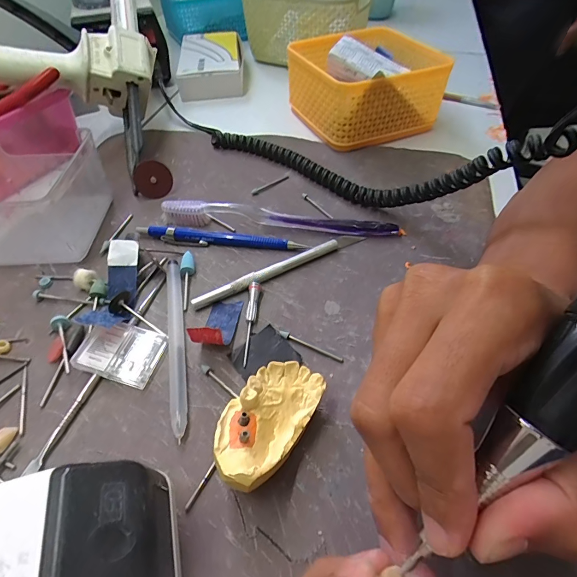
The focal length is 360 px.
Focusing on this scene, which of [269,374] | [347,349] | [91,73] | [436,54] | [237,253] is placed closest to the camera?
[269,374]

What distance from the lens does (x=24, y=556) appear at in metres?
0.104

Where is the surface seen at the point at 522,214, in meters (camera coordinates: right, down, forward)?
(0.150, -0.048, 0.231)

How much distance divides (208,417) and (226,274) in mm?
104

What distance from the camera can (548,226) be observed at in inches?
8.20

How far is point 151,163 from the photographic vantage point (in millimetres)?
310

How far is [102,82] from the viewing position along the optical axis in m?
0.331

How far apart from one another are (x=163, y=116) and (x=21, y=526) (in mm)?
433

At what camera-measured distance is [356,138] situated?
0.355 meters

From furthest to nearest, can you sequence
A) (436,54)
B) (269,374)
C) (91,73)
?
(436,54), (91,73), (269,374)

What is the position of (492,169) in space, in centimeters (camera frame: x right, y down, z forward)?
(12.4, -7.2, 21.7)

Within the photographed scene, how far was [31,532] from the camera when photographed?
0.353 feet

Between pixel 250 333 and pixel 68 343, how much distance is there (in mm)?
112

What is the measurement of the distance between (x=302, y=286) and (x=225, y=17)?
0.516 metres

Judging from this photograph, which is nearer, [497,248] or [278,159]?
[497,248]

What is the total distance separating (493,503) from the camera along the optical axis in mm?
101

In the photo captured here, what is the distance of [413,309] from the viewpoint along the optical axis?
12.2 centimetres

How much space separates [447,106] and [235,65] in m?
0.260

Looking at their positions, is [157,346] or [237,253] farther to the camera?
[237,253]

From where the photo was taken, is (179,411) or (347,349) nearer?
(179,411)

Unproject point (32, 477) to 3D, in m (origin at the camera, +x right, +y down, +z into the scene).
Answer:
(-0.085, 0.063, 0.119)

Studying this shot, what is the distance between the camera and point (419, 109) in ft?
1.182

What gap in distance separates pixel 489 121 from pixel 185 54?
1.271ft
